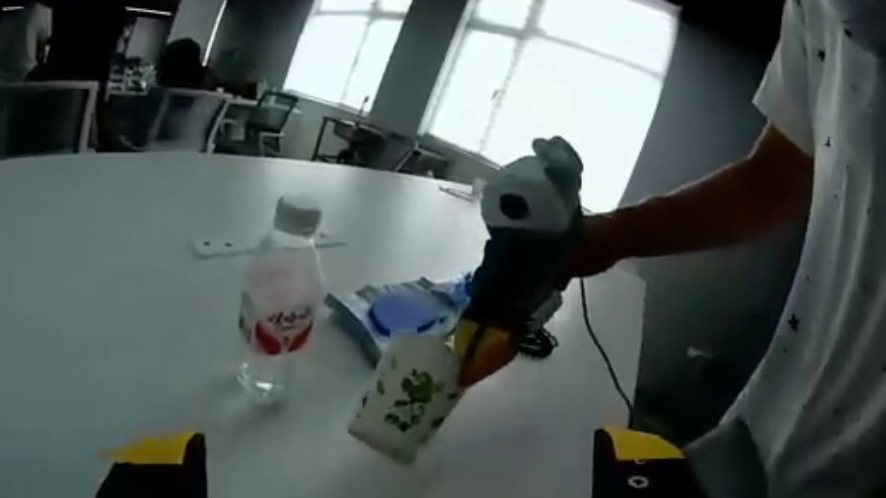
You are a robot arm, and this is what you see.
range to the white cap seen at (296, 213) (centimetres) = 23
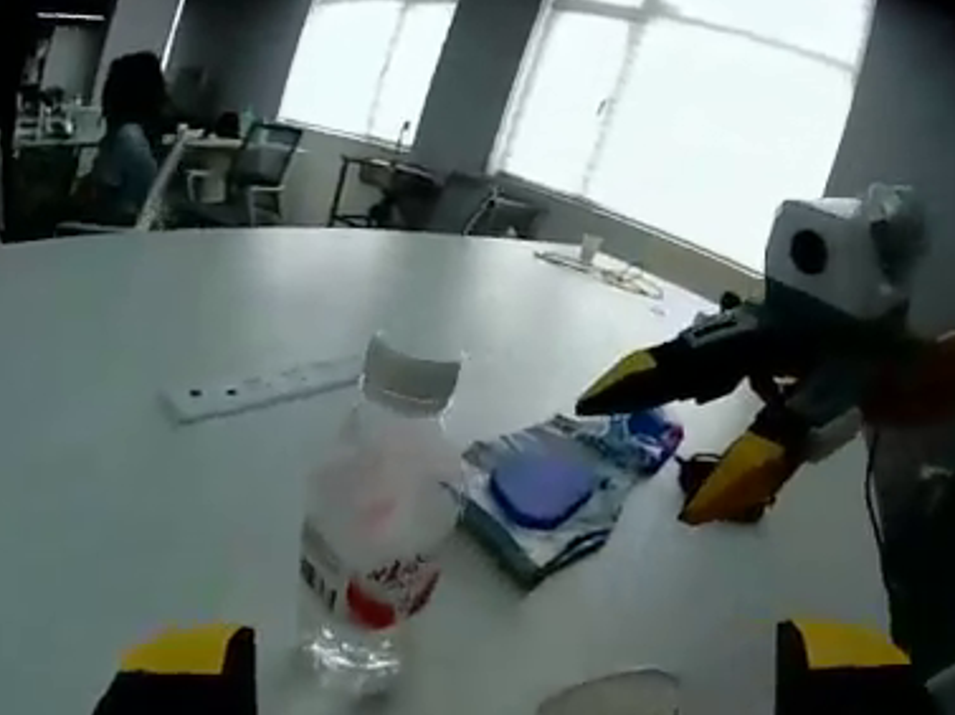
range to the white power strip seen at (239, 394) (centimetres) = 43
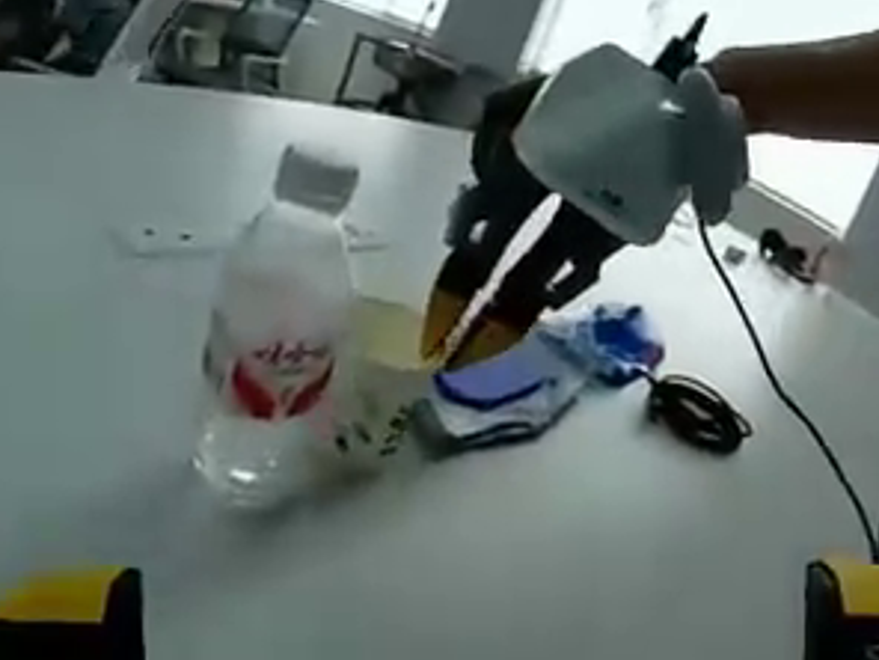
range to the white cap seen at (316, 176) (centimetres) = 23
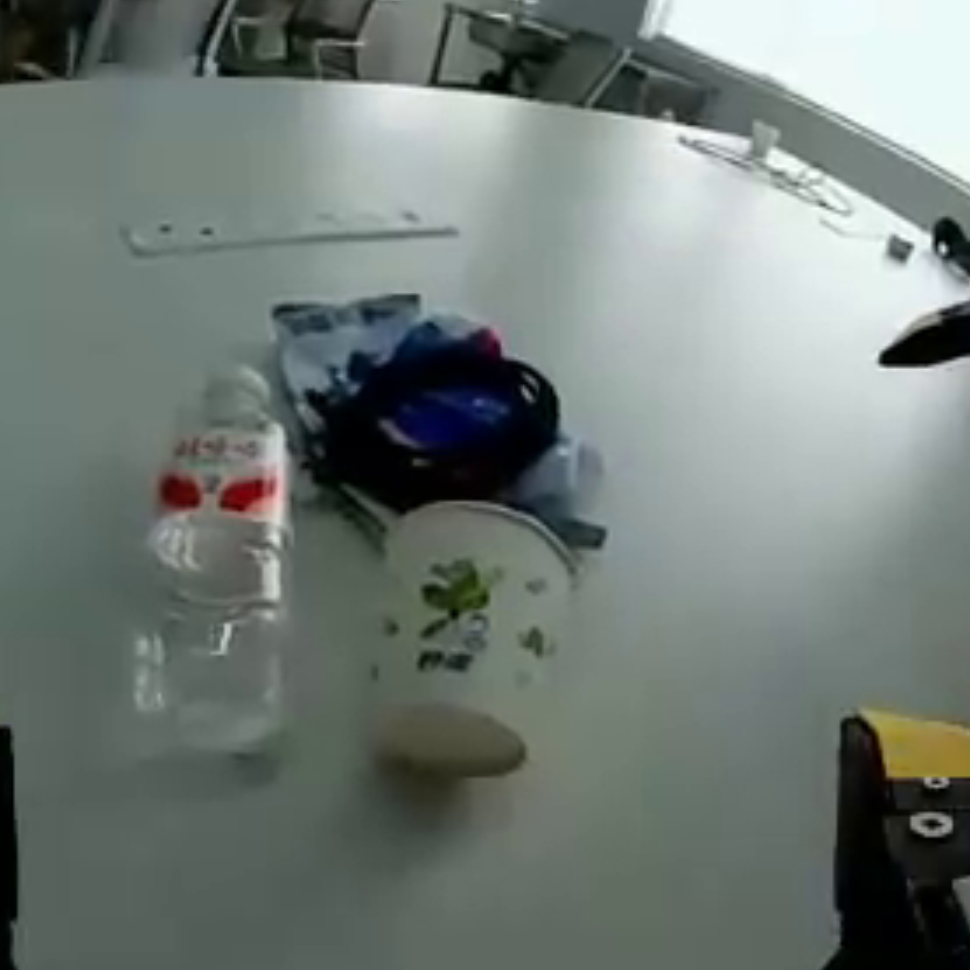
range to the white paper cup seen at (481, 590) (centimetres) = 25
